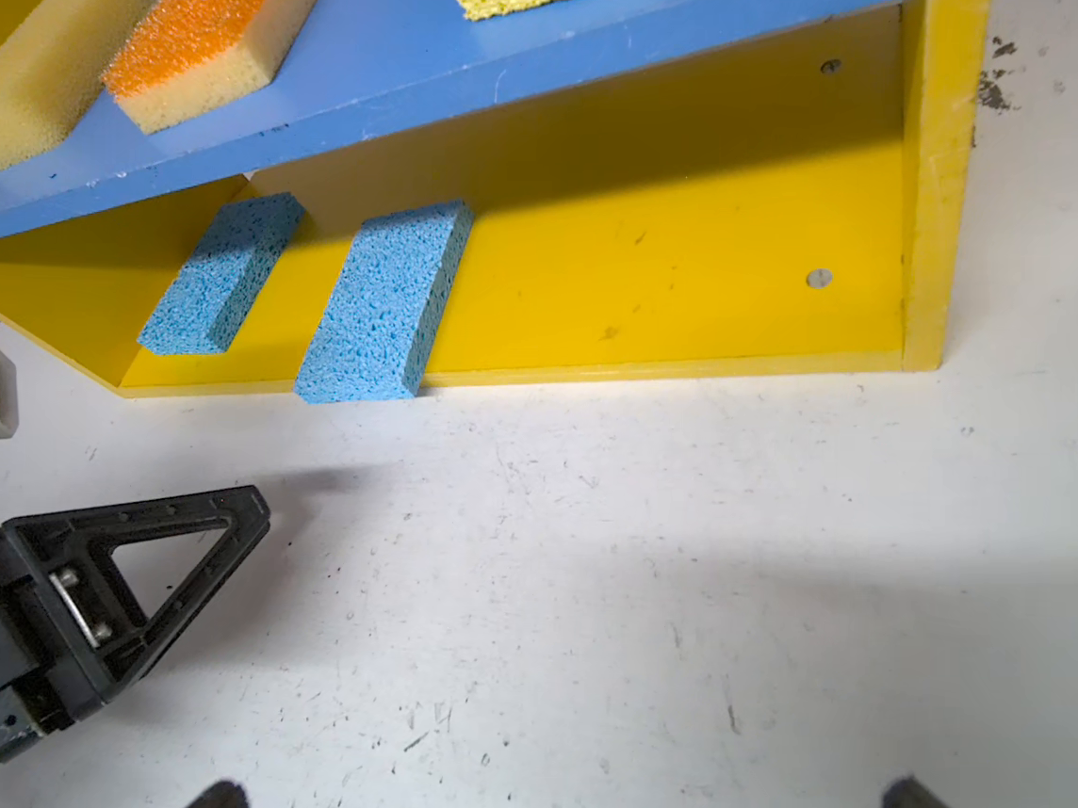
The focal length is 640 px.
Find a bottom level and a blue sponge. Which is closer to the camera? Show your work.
Bottom level: pixel (665, 193), depth: about 31.9 cm
Blue sponge: pixel (194, 323), depth: about 41.3 cm
Comparison: 31.9 < 41.3
Closer: bottom level
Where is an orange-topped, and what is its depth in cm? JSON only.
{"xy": [220, 28], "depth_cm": 21.8}
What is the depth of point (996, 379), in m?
0.225
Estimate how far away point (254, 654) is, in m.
0.300
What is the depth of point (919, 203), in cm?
17.8
